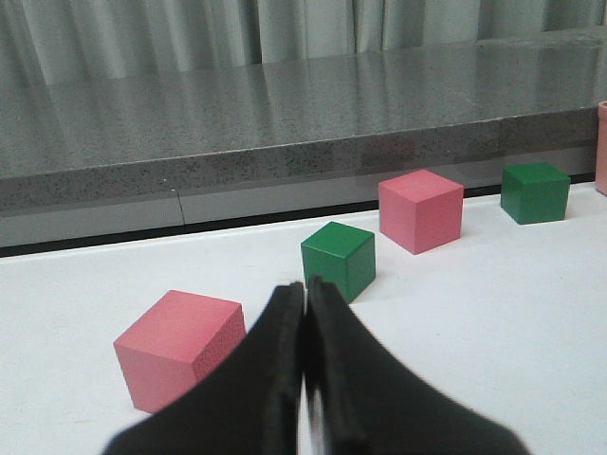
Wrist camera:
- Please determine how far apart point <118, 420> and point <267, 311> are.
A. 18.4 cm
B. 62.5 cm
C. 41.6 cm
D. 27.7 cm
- D.
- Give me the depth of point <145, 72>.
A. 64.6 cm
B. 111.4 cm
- B.
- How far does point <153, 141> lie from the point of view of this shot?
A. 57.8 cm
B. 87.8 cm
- A.
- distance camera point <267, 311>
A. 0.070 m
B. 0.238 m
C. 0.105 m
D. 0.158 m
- C.
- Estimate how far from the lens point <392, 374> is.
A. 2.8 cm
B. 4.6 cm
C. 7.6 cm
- C.
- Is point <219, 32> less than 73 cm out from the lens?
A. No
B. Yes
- A.
